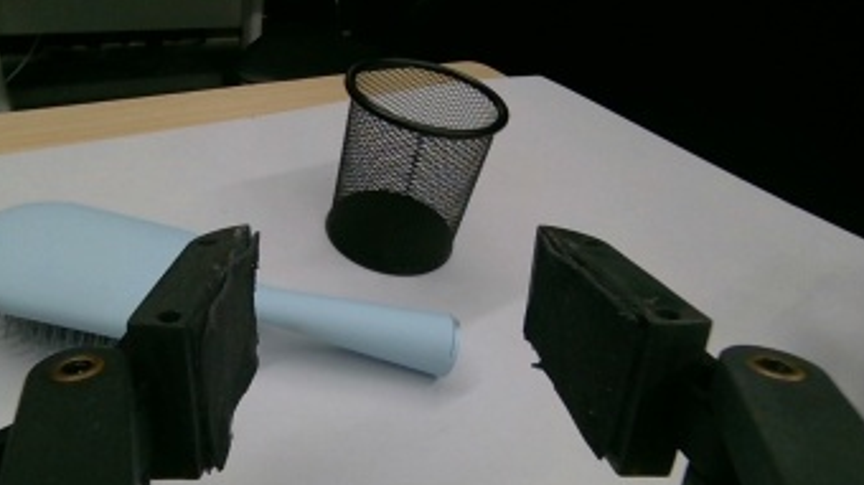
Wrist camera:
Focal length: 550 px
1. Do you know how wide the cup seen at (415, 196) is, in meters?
Around 0.074 meters across.
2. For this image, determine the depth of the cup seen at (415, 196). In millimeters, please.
It's roughly 295 millimeters from the lens.
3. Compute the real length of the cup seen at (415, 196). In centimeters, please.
12.7 centimeters end to end.
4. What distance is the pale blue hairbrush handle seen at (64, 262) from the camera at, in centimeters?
Roughly 23.0 centimeters.
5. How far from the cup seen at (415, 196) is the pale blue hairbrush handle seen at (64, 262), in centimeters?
I get 17.1 centimeters.
